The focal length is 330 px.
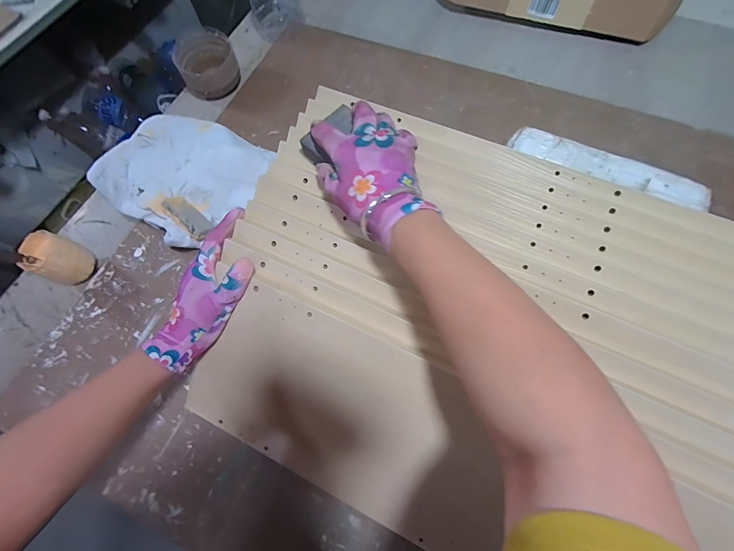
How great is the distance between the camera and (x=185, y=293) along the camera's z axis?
339 mm

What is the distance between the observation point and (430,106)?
23.16 inches

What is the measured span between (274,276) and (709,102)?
780 mm

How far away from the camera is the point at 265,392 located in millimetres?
365

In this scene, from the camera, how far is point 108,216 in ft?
1.785

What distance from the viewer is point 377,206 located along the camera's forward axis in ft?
0.945

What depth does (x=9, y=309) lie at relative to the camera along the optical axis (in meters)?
0.493

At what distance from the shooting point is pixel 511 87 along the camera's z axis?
0.587 metres

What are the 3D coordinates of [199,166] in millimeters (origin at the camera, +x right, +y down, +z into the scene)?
(-267, -173, 530)

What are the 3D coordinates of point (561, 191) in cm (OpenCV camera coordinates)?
(21.1, -9.1, 36.0)

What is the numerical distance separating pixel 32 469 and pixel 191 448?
0.166 m

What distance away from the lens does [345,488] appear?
355mm

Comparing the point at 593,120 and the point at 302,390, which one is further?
the point at 593,120

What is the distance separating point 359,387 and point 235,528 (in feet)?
0.720

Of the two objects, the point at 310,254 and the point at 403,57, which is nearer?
the point at 310,254

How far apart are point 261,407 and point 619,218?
17.15 inches

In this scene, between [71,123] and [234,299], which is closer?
[234,299]

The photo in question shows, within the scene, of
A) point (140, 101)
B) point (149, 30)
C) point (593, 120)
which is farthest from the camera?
point (149, 30)

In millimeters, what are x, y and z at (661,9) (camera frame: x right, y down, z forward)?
(509, -460, 575)

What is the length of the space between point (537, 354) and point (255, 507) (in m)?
0.357

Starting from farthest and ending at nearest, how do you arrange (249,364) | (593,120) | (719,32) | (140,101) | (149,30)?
(149,30), (140,101), (719,32), (593,120), (249,364)

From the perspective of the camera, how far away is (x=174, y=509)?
37.9 cm

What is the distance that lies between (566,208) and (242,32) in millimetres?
716
